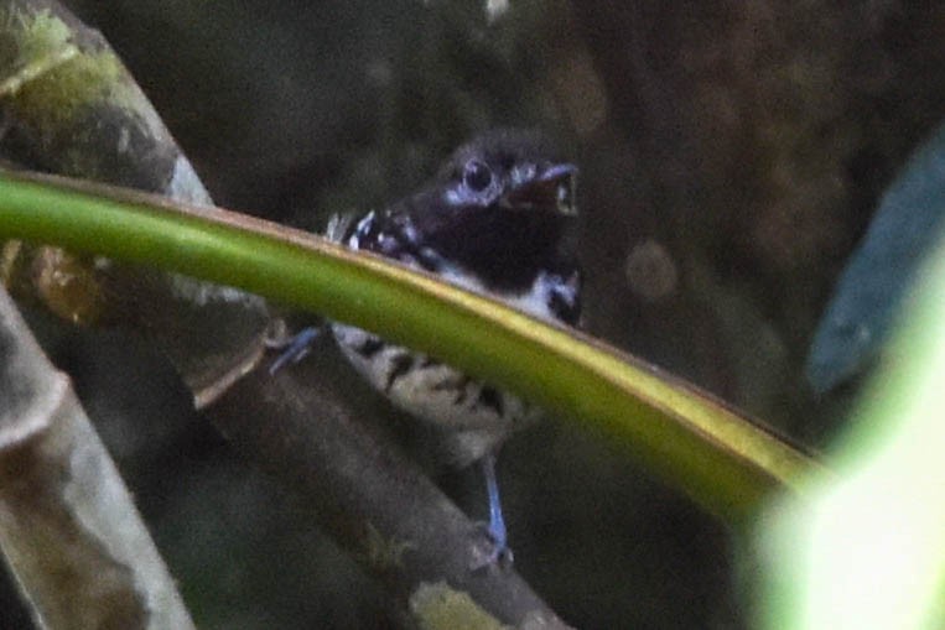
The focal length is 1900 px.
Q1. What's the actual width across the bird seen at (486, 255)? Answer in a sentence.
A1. I'd say 2.3 inches.

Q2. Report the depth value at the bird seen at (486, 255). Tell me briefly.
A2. 16.6 inches.

